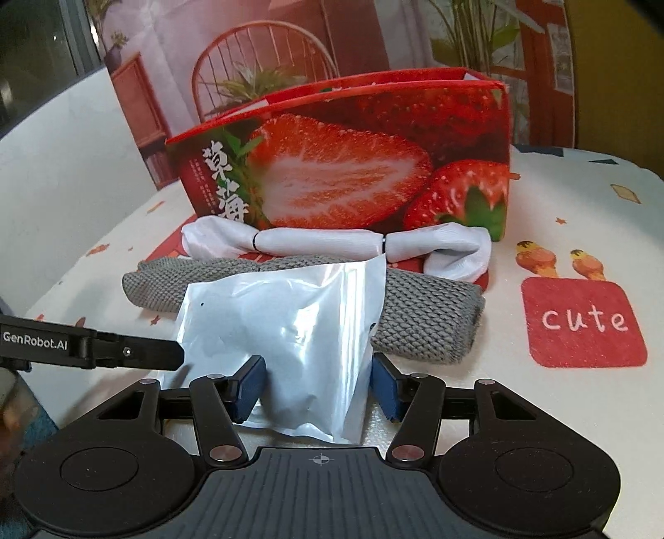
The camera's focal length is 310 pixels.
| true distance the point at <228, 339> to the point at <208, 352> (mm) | 16 |
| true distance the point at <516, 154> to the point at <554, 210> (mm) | 173 |
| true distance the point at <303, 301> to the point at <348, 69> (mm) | 601 |
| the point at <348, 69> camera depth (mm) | 526 |
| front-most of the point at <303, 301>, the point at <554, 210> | point at <303, 301> |
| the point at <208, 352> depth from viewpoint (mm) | 170 |
